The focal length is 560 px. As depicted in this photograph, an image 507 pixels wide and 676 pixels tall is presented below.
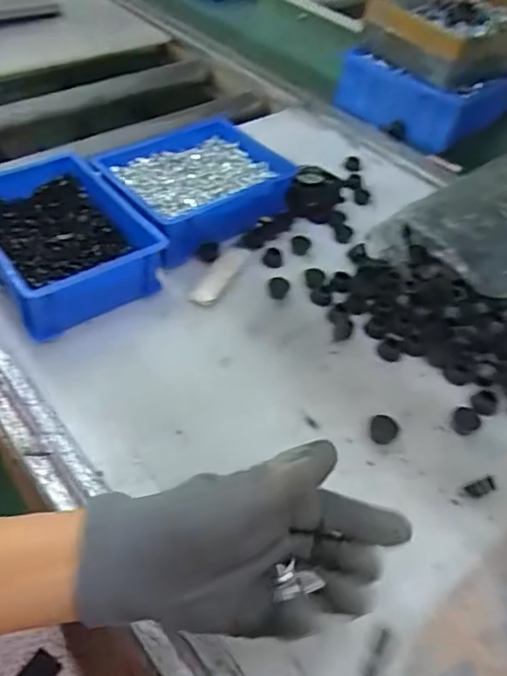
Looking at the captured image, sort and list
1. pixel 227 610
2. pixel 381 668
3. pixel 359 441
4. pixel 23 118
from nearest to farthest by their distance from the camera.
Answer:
pixel 227 610 < pixel 381 668 < pixel 359 441 < pixel 23 118

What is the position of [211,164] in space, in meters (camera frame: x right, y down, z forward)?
(-0.056, -0.219, 0.695)

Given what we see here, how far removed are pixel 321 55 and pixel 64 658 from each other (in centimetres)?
119.9

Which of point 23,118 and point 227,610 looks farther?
point 23,118

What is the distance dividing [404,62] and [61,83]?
0.570 meters

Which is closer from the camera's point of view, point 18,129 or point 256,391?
point 256,391

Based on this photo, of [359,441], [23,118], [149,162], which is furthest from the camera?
[23,118]

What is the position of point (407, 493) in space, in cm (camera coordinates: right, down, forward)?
(11.8, 12.2, 45.7)

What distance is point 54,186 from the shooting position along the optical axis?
600 millimetres

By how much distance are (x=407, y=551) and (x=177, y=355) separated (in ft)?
0.816

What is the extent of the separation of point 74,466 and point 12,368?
0.115 metres

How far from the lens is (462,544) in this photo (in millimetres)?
434

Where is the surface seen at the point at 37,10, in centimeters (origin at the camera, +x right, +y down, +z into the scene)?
(-44.3, -66.8, 108.6)

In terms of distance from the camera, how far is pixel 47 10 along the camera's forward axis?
1.097m

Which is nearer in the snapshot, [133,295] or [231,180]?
[133,295]

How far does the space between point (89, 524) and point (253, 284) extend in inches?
14.37

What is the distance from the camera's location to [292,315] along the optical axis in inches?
22.73

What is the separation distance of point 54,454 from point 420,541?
28.6 cm

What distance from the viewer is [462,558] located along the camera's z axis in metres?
0.426

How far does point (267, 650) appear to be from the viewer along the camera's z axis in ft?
1.200

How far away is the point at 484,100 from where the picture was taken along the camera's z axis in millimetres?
825

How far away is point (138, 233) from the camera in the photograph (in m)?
0.571

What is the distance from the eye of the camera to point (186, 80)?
1.043 m
